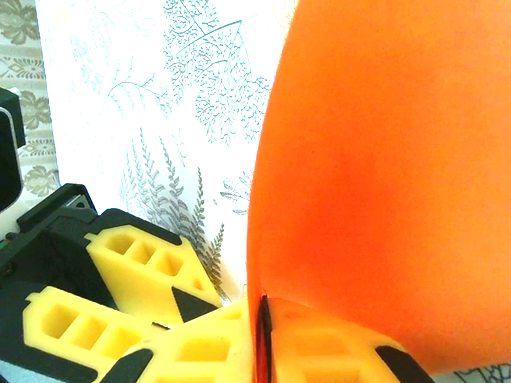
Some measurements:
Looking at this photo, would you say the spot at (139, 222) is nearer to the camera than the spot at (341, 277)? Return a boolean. false
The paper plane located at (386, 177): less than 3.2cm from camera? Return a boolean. false
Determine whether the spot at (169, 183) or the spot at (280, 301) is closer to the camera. the spot at (280, 301)
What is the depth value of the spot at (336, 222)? ~8.4cm
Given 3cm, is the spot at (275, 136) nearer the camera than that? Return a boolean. false
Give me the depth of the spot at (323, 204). ~8.6cm
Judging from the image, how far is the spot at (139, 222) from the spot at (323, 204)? ~9.8cm
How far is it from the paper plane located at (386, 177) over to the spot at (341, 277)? ~3.2cm
